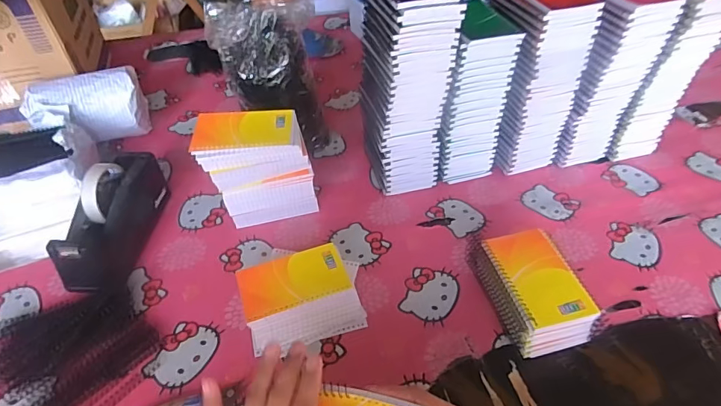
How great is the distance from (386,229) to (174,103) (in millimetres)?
591

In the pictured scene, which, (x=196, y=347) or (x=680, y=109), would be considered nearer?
(x=196, y=347)

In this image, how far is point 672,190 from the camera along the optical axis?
73.4cm

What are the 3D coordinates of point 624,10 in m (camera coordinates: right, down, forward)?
(0.345, -0.252, 0.577)

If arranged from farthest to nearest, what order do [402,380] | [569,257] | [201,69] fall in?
[201,69] > [569,257] > [402,380]

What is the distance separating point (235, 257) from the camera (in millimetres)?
650

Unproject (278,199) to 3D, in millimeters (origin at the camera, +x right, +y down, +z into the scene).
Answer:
(-125, -5, 669)

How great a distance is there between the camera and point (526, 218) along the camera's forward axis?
694 millimetres

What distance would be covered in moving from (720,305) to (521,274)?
29.3 centimetres

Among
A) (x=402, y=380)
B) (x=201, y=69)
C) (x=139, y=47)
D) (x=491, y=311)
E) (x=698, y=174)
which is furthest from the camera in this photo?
(x=139, y=47)

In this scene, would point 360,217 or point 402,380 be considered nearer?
point 402,380

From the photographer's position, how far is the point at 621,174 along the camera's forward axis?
772 mm

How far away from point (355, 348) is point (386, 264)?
0.439 ft

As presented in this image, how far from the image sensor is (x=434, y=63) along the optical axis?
0.587 meters

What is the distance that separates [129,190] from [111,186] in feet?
0.095

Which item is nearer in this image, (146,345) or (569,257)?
(146,345)

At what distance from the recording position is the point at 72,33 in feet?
2.853

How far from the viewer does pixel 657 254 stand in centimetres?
64.0

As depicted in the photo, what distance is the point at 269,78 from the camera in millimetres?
657

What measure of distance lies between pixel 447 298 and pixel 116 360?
1.376ft

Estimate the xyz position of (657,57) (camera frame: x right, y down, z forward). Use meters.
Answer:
(0.435, -0.212, 0.646)

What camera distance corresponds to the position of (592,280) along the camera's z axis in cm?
62.1

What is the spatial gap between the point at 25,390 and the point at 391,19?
0.607 metres
